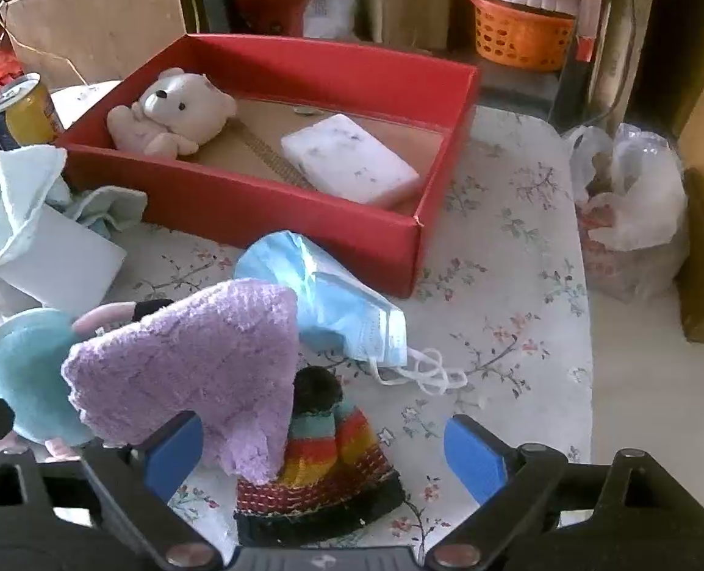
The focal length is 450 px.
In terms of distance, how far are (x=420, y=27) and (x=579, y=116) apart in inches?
11.73

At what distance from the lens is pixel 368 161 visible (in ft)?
1.020

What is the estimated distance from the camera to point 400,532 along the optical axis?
197 millimetres

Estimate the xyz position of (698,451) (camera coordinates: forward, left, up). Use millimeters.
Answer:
(465, -491, -220)

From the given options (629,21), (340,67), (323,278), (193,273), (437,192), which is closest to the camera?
(323,278)

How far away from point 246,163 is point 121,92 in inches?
5.07

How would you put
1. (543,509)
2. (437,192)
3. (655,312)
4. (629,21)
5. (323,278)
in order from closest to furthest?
(543,509), (323,278), (437,192), (629,21), (655,312)

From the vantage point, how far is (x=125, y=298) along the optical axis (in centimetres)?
27.4

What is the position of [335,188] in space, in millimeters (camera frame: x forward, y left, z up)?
(299, 11, 65)

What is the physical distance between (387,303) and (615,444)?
0.445 meters

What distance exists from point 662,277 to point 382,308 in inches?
22.01

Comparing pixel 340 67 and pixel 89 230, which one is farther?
pixel 340 67

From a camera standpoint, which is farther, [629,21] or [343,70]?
[629,21]

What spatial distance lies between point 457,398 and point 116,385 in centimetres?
17.0

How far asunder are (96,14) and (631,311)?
38.49 inches

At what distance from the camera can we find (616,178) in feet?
1.790

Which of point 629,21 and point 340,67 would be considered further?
point 629,21

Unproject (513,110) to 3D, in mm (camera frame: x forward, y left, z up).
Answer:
(665, -262, 284)

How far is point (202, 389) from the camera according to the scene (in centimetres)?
17.7

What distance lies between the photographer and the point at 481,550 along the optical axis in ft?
0.180

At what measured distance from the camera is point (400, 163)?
31.0 centimetres

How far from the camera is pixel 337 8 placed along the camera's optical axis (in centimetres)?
65.3

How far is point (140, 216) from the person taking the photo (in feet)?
0.994
